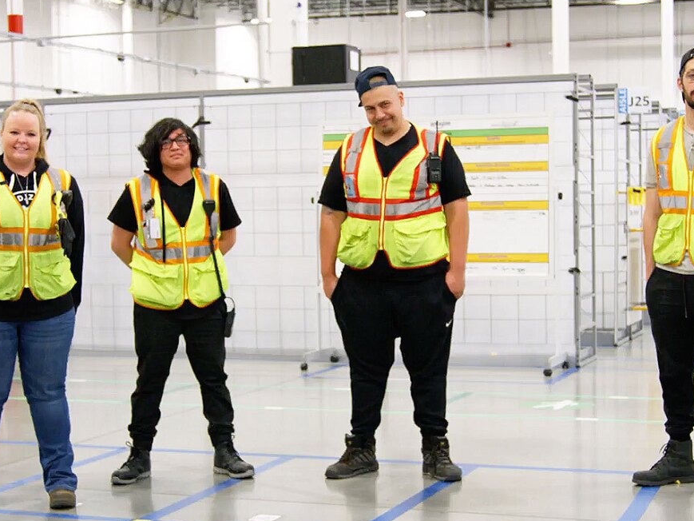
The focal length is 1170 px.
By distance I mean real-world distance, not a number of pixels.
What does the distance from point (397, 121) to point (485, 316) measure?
4789mm

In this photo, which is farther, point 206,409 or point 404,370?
point 404,370

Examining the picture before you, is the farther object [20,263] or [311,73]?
[311,73]

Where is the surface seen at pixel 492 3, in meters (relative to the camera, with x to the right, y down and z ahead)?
(3.89, -6.88, 31.39)

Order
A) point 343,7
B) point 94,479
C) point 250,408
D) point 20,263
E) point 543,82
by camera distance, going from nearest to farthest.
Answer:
point 20,263
point 94,479
point 250,408
point 543,82
point 343,7

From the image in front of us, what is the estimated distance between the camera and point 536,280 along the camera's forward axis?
29.3 ft

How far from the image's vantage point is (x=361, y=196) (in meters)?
5.01

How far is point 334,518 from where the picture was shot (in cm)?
455

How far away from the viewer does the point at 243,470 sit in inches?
208

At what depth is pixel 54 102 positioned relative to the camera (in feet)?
34.7

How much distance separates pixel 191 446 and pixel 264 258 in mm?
4119

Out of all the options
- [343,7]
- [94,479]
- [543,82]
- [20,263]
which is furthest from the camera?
[343,7]

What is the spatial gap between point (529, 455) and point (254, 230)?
4.84 metres

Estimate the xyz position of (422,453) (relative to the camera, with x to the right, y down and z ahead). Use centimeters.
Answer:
(35, 90, 548)

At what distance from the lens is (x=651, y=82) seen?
30.6 meters

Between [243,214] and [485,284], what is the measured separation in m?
2.21

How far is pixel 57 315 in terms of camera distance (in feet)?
15.3

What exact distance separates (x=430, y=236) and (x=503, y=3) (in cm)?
2756

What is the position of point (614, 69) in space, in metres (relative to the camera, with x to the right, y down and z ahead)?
(7.01, -5.01, 30.68)

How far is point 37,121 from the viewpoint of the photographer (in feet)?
15.2

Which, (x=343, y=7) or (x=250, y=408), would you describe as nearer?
(x=250, y=408)

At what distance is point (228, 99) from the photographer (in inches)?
399

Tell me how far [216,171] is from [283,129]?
72 cm
